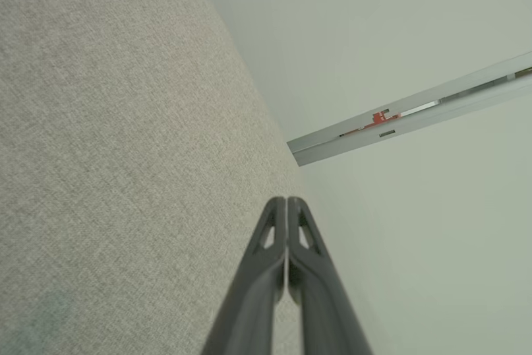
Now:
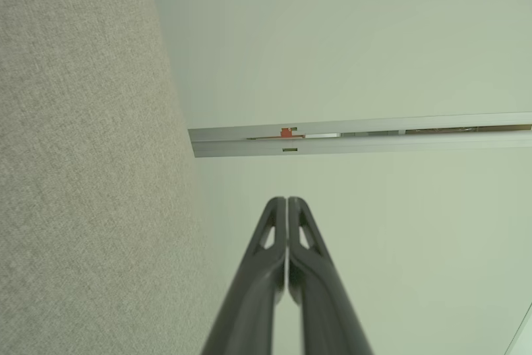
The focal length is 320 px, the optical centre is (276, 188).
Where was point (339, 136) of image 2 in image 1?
[438, 103]
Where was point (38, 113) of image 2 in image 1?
[170, 147]
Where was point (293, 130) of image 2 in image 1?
[385, 113]
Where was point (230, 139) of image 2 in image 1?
[323, 141]
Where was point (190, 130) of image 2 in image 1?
[290, 142]
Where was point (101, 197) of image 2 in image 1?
[229, 208]
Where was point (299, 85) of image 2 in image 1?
[378, 66]
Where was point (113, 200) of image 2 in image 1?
[239, 209]
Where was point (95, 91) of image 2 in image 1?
[205, 121]
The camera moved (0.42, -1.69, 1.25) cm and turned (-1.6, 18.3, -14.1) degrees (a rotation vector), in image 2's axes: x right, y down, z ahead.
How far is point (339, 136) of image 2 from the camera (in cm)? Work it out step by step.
Match in image 1: (438, 103)
Lens distortion: small
With the camera's turn undone = (438, 103) rotated by (1.6, -18.3, 14.1) degrees = (340, 129)
Parallax in y = 129 - 136 = -7 px, too small to triangulate
Estimated depth: about 73.2 cm
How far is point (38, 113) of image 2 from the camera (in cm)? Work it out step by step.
Match in image 1: (170, 147)
Lens distortion: too large to triangulate
Estimated depth: about 17.3 cm
